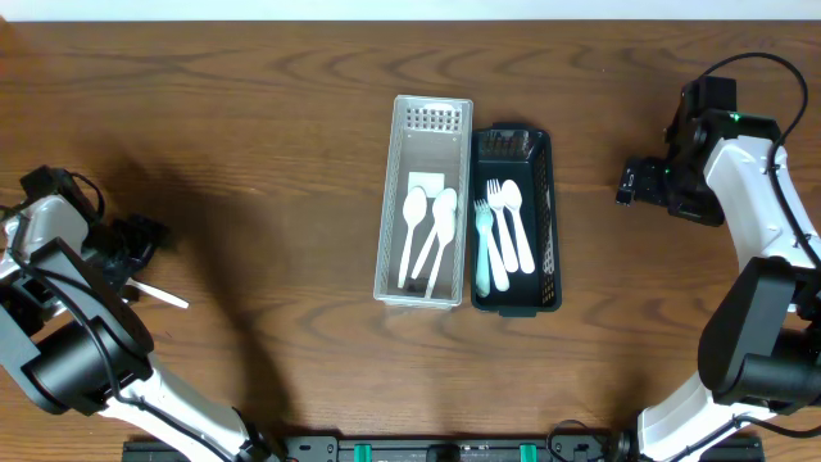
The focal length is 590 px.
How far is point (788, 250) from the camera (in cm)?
47.3
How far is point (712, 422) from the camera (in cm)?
55.6
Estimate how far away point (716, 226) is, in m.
0.78
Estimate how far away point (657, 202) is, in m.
0.78
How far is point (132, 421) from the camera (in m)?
0.55
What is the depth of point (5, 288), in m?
0.50
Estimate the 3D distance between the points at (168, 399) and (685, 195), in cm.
63.7
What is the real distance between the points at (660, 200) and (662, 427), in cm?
29.7
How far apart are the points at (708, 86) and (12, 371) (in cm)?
75.6
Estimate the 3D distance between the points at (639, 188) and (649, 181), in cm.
1.7
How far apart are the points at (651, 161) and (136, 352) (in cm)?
66.3
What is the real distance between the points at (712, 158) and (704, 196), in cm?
19.5
